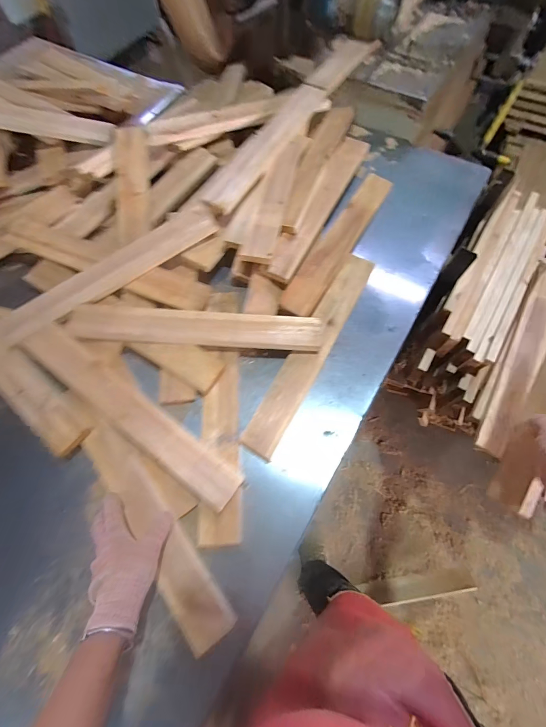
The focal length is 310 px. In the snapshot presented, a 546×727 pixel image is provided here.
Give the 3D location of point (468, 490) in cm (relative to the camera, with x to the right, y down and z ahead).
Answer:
(75.8, 49.5, 121.4)

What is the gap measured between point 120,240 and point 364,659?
0.951 m

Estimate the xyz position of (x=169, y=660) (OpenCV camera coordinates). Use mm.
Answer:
(-151, 432, 454)

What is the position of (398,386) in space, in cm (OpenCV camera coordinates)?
(44.2, 8.0, 109.9)

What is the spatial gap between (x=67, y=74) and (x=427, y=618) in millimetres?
2187

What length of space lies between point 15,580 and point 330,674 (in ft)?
1.780

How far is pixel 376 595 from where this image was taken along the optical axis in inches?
43.56

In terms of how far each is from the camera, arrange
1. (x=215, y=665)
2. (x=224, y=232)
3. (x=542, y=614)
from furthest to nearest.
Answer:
(x=542, y=614) → (x=224, y=232) → (x=215, y=665)

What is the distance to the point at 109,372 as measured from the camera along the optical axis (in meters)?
0.603

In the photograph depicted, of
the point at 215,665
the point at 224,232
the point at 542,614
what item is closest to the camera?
the point at 215,665

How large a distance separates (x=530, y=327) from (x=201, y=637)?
86.3 centimetres

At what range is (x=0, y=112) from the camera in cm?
84.2

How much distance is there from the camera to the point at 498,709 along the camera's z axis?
38.85 inches

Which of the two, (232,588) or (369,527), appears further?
(369,527)

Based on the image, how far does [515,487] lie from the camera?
0.472m

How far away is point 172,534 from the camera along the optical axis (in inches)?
19.24

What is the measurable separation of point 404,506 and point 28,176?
1634mm

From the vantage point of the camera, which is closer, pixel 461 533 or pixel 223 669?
pixel 223 669

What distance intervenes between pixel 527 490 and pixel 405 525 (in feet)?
2.870

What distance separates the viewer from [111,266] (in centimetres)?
66.7

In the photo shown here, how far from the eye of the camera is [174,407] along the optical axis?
0.587 meters

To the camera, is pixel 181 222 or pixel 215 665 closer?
pixel 215 665

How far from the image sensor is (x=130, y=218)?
73.8cm
